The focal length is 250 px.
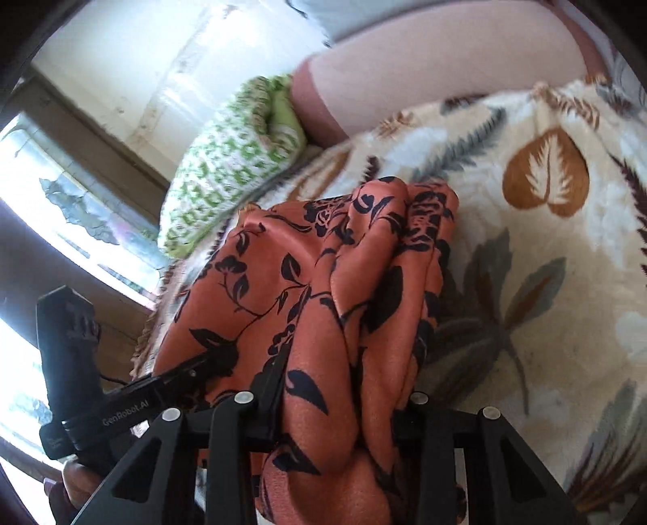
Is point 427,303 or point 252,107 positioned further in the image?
point 252,107

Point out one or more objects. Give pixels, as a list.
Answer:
- bright window (41, 202)

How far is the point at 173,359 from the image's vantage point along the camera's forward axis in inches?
5.54

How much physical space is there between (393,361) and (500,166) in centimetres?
26.3

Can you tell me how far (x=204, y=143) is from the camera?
0.477 metres

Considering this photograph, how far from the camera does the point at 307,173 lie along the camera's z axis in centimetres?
45.3

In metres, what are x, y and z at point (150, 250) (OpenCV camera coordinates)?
(-0.822, -0.155, 0.925)

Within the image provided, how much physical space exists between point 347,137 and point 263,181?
20.8 centimetres

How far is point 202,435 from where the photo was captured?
63mm

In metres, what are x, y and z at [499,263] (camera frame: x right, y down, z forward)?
(0.141, -0.017, 0.169)

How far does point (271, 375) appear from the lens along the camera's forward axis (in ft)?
0.286

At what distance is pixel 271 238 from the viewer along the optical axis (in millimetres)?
226

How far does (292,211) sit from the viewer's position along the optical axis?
0.242 m

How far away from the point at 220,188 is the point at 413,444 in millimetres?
565

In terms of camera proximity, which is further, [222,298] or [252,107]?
[252,107]

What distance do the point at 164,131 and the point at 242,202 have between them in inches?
32.06

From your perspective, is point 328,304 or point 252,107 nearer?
point 328,304

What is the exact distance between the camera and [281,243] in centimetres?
21.9
